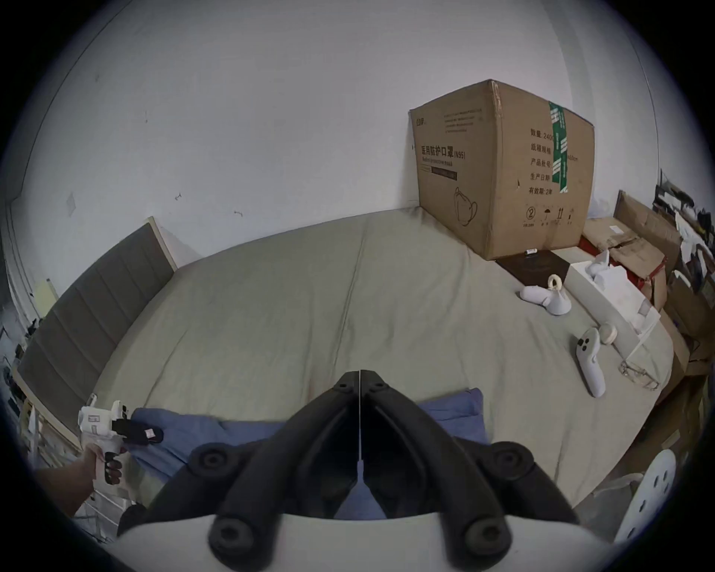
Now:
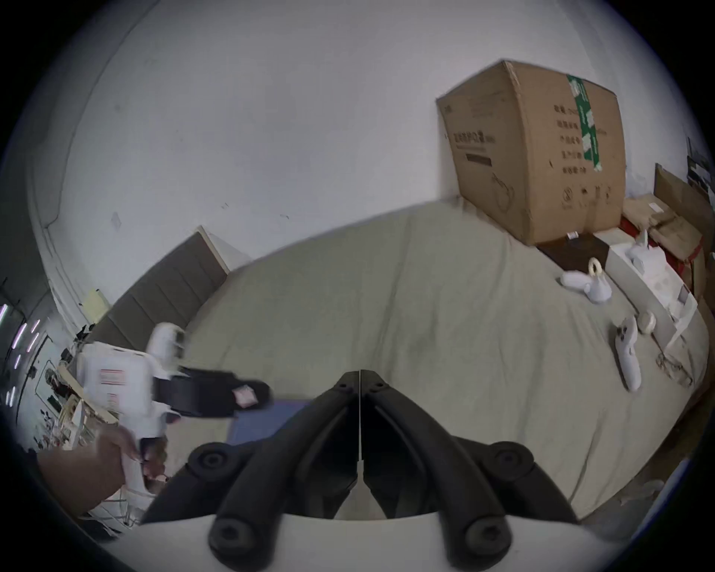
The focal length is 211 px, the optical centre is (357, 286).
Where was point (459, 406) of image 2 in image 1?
hidden
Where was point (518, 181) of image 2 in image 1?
[482, 196]
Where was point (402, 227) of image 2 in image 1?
[359, 234]
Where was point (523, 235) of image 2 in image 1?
[482, 249]
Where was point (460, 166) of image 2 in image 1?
[423, 178]
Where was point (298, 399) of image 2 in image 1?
[248, 413]
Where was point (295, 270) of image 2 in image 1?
[246, 270]
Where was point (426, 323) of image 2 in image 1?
[383, 332]
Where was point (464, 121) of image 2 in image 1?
[435, 135]
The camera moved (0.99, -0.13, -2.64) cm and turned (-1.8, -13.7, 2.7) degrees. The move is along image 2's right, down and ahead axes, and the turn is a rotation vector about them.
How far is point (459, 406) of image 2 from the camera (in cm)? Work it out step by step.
Same point in image 1: hidden, so can't triangulate
Estimated depth ≈ 25.5 cm
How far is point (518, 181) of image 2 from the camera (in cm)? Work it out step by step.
Same point in image 1: (482, 196)
Lens distortion: too large to triangulate
Estimated depth ≈ 41.6 cm
